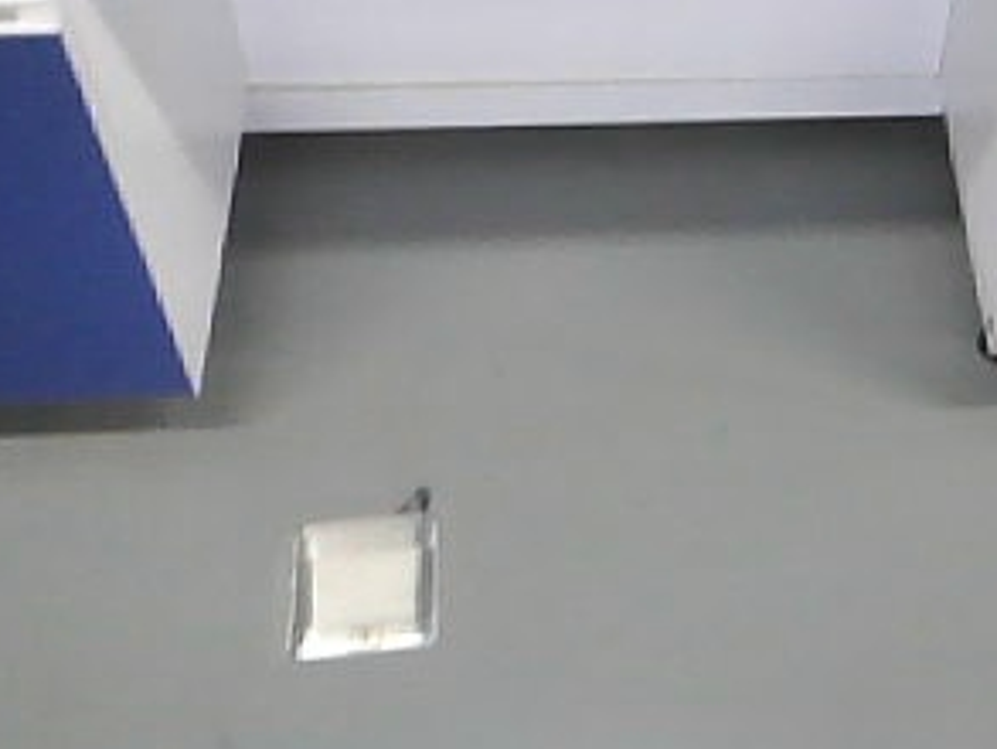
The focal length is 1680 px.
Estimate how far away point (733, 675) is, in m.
1.361
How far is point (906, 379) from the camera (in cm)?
154.1
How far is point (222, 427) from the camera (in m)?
1.513
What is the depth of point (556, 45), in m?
1.643
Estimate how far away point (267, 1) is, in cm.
157.5
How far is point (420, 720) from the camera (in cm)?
134.6
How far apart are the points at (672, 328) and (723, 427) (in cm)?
11.5
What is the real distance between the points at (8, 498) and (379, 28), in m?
0.542
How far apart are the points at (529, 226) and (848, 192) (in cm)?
32.1
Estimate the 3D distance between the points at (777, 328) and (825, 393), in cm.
8.0
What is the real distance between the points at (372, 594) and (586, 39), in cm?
56.4
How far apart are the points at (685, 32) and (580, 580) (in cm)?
53.7
